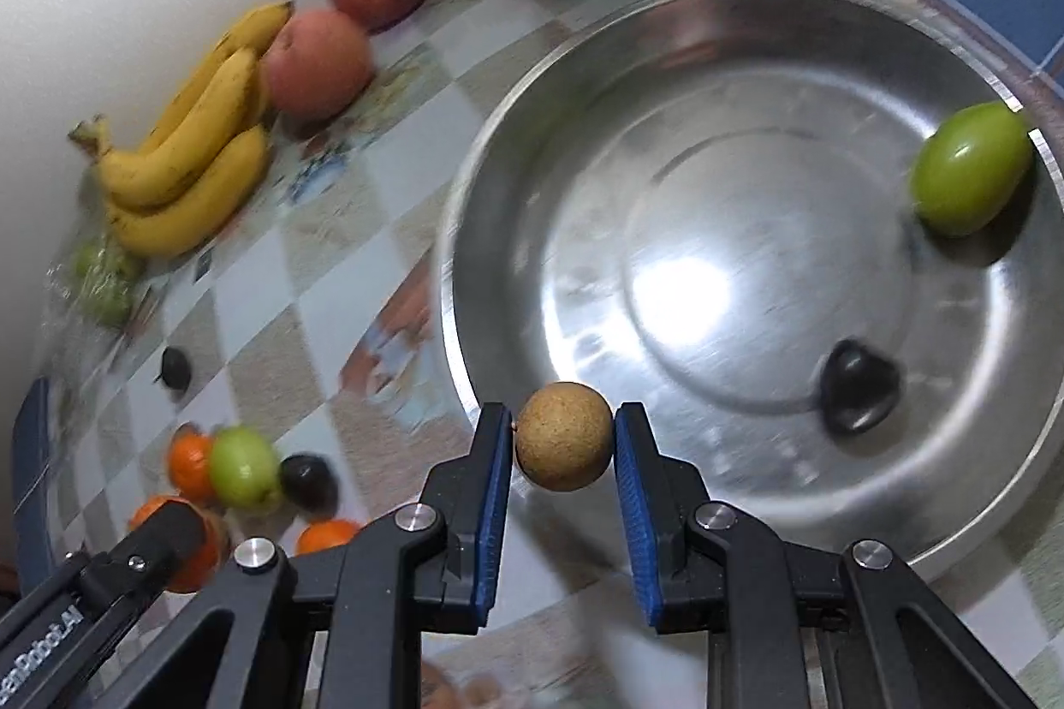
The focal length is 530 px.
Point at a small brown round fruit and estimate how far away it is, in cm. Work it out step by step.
Position in the image: (566, 420)
Edge pixels: (563, 382), (563, 491)
Apparent size = 491 - 382 = 109 px
Real size ≈ 2.5 cm
Depth = focal length * real size / apparent size = 530 * 2.5 / 109 = 12.2 cm
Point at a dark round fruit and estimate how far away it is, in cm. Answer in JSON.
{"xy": [309, 485], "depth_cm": 18.7}
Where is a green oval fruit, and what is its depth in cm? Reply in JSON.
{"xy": [975, 160], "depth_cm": 12.4}
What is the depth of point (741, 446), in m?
0.15
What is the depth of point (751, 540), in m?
0.07
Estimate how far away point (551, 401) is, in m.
0.12
